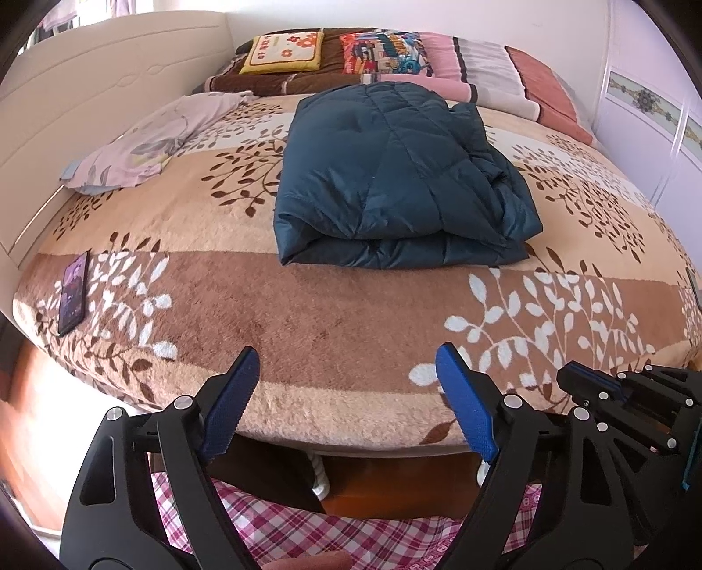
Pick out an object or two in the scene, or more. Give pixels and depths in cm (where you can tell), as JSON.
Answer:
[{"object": "pink striped quilt", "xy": [492, 70]}, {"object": "pale floral cloth", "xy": [154, 136], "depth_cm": 48.0}, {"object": "yellow cushion", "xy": [285, 53]}, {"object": "dark blue quilted jacket", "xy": [395, 180], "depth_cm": 20.6}, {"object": "dark phone", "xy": [73, 292]}, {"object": "colourful cushion", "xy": [386, 51]}]

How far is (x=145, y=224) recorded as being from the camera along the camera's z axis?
32.5 cm

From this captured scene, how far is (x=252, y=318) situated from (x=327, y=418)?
0.367 ft

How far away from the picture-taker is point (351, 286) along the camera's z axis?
0.837 feet

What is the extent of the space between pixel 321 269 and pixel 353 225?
0.228ft

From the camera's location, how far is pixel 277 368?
20.9cm

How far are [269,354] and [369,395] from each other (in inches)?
3.56

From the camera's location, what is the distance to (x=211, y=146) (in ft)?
1.67

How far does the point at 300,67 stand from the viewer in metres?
0.86

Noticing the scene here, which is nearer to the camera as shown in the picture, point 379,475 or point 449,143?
point 449,143

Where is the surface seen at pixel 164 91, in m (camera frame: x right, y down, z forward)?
(-0.767, -0.796, 0.716)

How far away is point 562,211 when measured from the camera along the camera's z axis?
1.141ft

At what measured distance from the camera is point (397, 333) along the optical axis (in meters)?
0.23

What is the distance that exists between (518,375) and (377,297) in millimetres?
155

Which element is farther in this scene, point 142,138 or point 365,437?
point 142,138

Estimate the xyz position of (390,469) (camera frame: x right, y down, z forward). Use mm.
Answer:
(103, 448, 516)

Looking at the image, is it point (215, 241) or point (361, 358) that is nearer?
point (361, 358)

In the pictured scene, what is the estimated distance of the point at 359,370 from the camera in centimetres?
20.9
